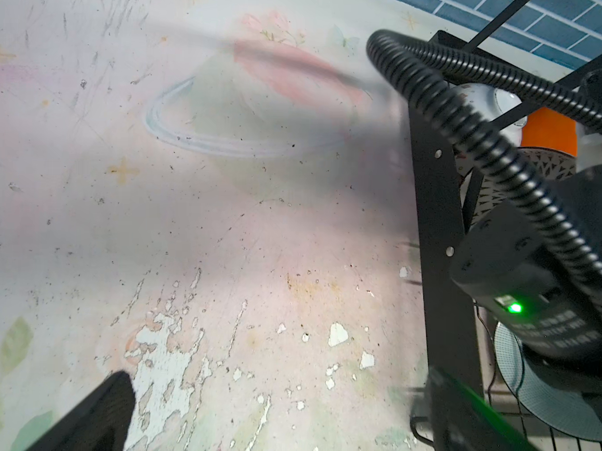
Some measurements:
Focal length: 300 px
**Question:** What lateral correction lines the TCP up with the rack near x=437, y=196 in cm?
**Answer:** 16.2 to the right

**Question:** How far forward until the jaws are level with the rack near x=437, y=196 in cm? Digits only.
**Answer:** 20.5

